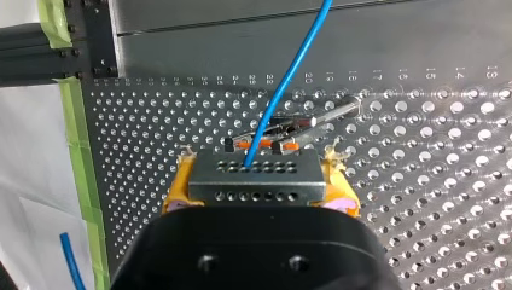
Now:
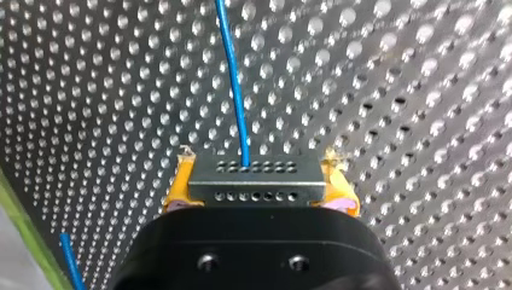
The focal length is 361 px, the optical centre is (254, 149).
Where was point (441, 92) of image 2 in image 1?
out of view
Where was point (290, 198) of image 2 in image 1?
moved
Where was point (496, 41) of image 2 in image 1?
out of view
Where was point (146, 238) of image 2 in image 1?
on the gripper
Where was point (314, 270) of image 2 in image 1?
on the gripper
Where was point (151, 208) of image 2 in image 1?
out of view
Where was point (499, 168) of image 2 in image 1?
out of view
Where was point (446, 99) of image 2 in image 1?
out of view
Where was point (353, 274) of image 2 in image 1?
on the gripper
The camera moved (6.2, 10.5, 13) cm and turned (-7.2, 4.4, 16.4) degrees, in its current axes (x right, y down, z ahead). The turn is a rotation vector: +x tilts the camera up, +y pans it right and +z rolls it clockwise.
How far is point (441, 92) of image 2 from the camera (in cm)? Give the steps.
In image 1: out of view, so can't triangulate
Estimated depth ≈ 21.9 cm
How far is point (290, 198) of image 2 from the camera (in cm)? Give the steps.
In image 1: it moved, so can't triangulate
Estimated depth ≈ 11.4 cm
